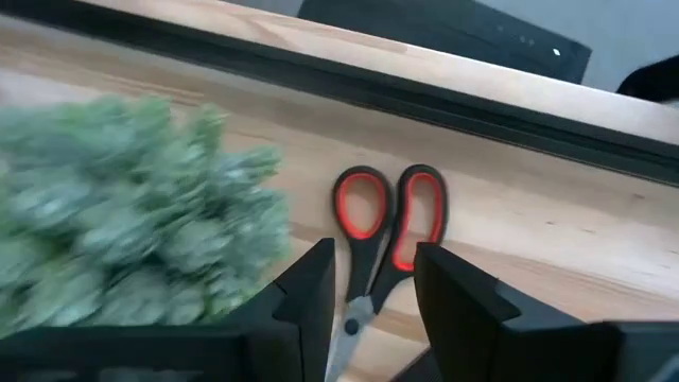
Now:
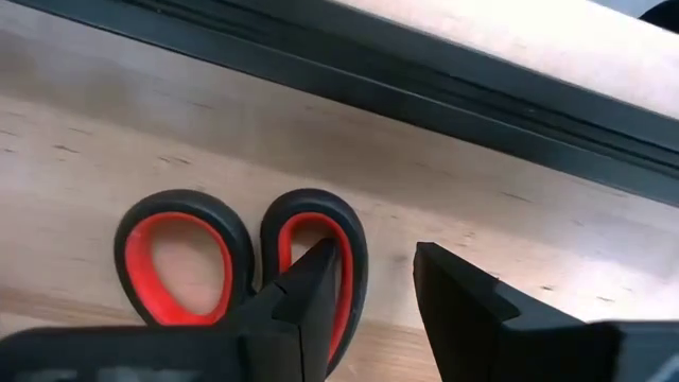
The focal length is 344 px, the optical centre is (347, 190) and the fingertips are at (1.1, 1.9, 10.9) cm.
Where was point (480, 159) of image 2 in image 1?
[520, 155]
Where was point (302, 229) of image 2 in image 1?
[419, 182]
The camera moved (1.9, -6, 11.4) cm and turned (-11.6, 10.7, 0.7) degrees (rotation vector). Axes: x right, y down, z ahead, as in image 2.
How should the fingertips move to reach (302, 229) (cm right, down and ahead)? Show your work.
In image 1: (419, 182)
Lens distortion: small
With the camera's turn undone = (419, 182) rotated by (11.6, -10.7, -0.7) degrees = (354, 111)
Parallax in y = 111 − 229 = -118 px
Pixels from centre = 111 − 190 = -79 px
Depth = (focal length × move down − pixels from centre × move ahead) ÷ parallax = (344 × (-6) − (-79) × 11.4) ÷ (-118) = (-2064 − (-900.6)) ÷ (-118) = -1163.4 ÷ (-118) = 9.9 cm
Right of the camera = (x − centre x) × depth ÷ focal length = (302 − 347) × 9.9 ÷ 344 = -1.3 cm
Down from the camera = (y − centre y) × depth ÷ focal length = (229 − 190) × 9.9 ÷ 344 = 1.1 cm
From the fingertips = (right, down, depth) − fingertips = (-1.3, 1.1, 9.9) − (1.1, 1.9, 10.9) = (-2.4, -0.8, -1.0) cm
If I closed now, would that point be between the fingertips? maybe
